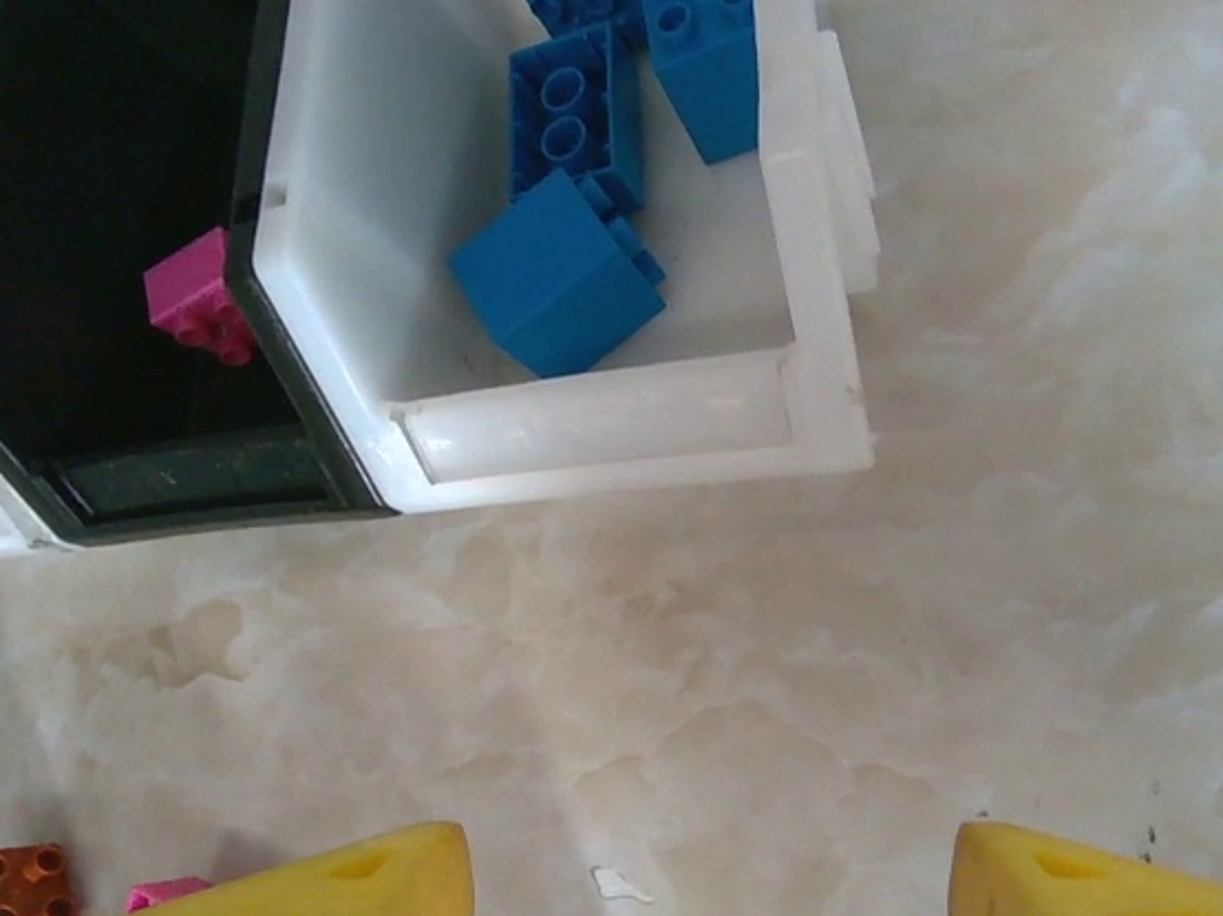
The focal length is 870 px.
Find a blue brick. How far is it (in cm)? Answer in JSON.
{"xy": [561, 281], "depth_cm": 20.9}
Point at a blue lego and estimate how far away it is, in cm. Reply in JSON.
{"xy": [577, 100], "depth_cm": 23.1}
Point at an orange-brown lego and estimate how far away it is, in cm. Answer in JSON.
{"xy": [36, 895], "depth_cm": 25.8}
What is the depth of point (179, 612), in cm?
27.8
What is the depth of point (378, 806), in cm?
23.6
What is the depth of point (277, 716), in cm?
25.5
